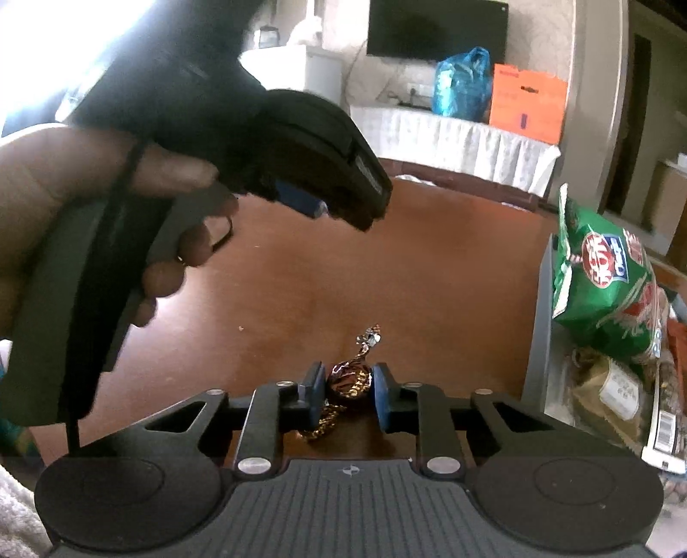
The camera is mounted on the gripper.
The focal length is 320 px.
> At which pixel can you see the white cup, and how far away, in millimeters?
I can't see the white cup here.
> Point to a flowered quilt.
I can't find the flowered quilt in this picture.
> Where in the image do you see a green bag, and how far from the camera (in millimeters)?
column 601, row 288, 150 mm
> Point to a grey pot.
I can't find the grey pot in this picture.
